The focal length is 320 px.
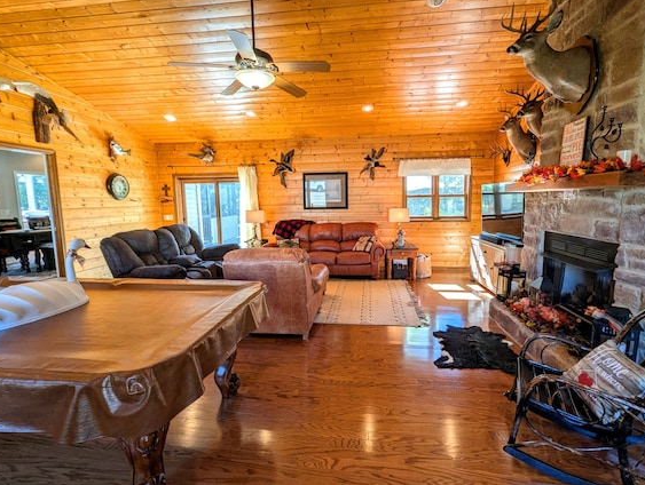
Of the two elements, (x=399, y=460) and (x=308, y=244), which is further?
(x=308, y=244)

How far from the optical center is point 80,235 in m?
5.38

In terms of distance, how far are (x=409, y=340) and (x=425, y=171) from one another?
4.05 meters

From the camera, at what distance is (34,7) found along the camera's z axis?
11.5ft

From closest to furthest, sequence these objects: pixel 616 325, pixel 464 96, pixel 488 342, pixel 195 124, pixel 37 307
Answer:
pixel 37 307
pixel 616 325
pixel 488 342
pixel 464 96
pixel 195 124

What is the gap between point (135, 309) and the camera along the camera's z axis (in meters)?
1.91

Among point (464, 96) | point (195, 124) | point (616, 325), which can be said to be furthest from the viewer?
point (195, 124)

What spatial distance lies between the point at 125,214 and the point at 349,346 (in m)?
5.47

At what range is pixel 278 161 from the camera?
6725 mm

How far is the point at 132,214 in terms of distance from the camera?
6582 mm

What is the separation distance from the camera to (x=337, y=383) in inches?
99.1

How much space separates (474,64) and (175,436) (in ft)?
16.1

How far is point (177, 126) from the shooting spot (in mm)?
6297

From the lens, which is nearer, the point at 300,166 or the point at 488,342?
the point at 488,342

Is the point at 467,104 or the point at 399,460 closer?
the point at 399,460

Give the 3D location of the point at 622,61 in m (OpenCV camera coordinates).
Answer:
(2.08, -1.26, 2.12)

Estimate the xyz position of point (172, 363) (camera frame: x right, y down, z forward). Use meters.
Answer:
(-0.55, 0.44, 1.21)

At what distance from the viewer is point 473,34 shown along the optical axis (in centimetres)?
350

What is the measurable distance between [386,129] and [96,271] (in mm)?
5817

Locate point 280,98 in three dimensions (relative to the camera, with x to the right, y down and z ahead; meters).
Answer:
(-0.67, -2.31, 5.09)

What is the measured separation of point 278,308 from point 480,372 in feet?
6.20

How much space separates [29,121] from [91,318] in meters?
4.54

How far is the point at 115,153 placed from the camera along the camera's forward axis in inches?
236
